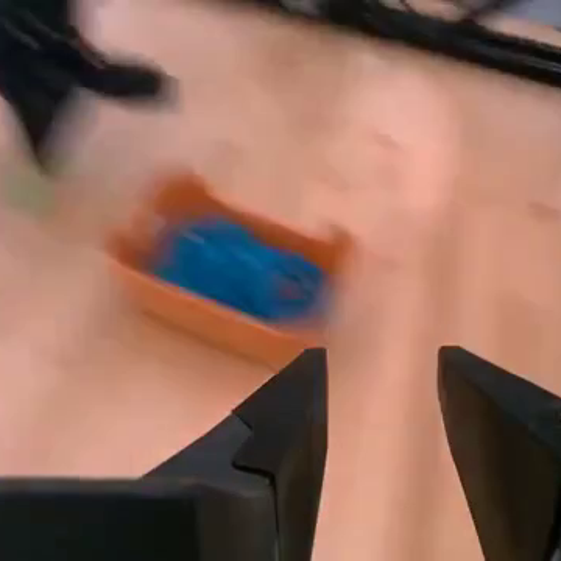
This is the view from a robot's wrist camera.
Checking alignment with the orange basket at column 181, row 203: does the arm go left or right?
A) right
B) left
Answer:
B)
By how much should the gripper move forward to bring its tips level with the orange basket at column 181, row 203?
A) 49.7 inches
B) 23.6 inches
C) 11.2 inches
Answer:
C)
